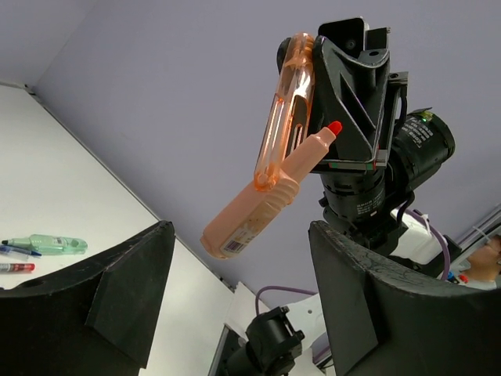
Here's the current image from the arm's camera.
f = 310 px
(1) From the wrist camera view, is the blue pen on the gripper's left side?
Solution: yes
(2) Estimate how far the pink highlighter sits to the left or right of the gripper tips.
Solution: right: 0.020 metres
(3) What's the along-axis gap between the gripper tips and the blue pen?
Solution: 0.104 metres
